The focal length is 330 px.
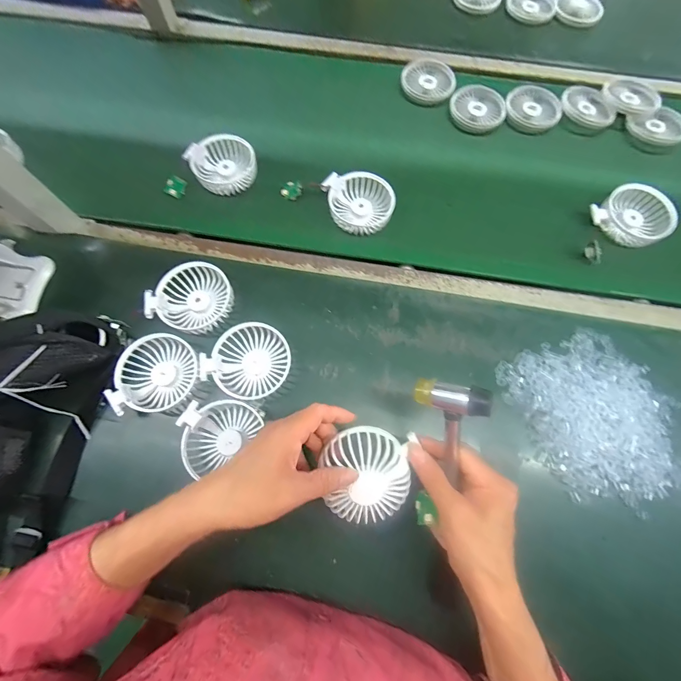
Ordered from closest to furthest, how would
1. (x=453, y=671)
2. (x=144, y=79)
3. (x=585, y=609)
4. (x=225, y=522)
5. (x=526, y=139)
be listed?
1. (x=225, y=522)
2. (x=453, y=671)
3. (x=585, y=609)
4. (x=526, y=139)
5. (x=144, y=79)

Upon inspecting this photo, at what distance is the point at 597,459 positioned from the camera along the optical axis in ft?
1.209

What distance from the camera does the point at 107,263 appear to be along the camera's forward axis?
443 mm

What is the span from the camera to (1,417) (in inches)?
13.87

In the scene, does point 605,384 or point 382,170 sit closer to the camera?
point 605,384

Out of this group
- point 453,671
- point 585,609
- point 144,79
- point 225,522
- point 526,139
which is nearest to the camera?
point 225,522

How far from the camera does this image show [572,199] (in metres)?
0.494

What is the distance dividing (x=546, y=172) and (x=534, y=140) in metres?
0.061

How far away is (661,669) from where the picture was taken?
337mm

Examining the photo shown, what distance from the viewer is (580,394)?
38.5 cm

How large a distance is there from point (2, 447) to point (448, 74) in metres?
0.802

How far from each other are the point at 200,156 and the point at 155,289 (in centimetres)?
22.9

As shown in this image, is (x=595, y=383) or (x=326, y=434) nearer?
(x=326, y=434)

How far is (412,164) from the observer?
0.538 metres

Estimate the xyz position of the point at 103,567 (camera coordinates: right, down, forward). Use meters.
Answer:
(-0.172, 0.164, 0.239)

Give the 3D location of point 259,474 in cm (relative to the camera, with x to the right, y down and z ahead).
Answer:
(-6.1, 10.1, 24.9)

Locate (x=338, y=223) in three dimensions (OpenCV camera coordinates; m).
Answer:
(-0.003, -0.164, 0.464)

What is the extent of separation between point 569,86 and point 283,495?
743 mm

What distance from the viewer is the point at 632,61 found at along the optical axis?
58.3cm

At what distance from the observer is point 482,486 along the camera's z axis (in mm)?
271

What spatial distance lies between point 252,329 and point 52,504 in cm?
27.9

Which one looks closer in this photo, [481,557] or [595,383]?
[481,557]

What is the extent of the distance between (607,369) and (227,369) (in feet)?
1.508
